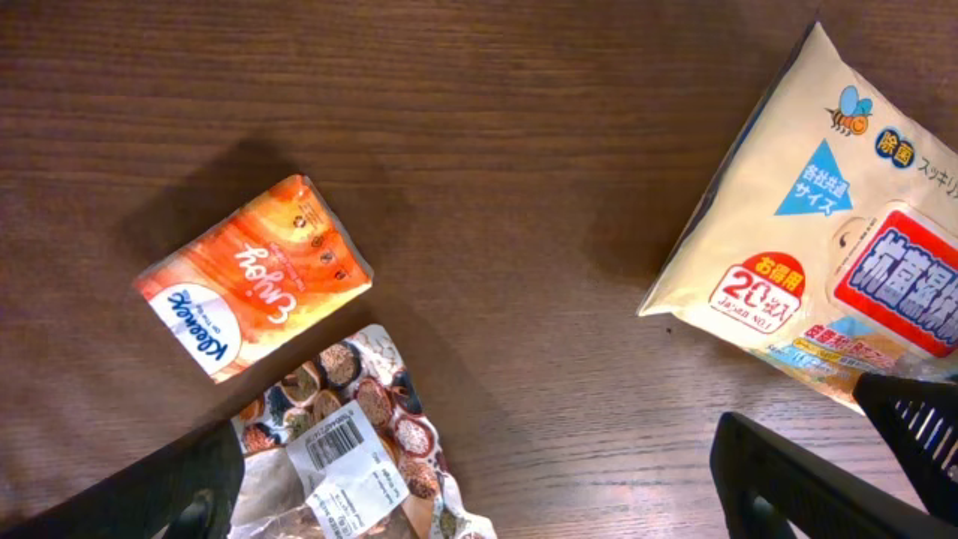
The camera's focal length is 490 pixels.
Suppose you drive the end effector forward by 16 centimetres. Would you still come up short of the packet near x=810, y=271? True or false?
False
Should the end effector go left or right so it's aligned with the packet near x=810, y=271? Tell me briefly.
Should be right.
Are my fingertips within 14 centimetres of the blue label near x=819, y=195? True or false?
False
